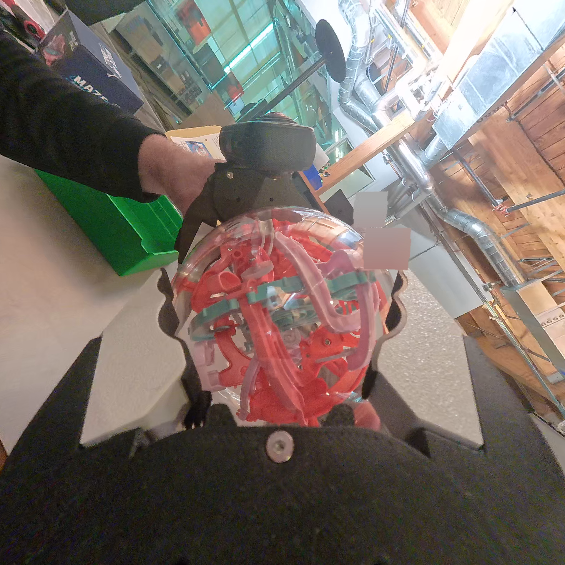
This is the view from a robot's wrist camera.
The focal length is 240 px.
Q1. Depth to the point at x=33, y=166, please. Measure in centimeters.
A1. That's 24.0 centimeters.

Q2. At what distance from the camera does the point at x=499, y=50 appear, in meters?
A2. Approximately 1.484 meters.

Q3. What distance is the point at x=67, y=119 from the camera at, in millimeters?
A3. 216 millimeters.

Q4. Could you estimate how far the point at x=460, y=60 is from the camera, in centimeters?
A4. It's 205.6 centimeters away.

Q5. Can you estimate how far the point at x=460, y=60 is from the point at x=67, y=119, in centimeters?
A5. They're about 309.3 centimeters apart.

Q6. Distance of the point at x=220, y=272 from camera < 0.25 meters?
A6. Yes.

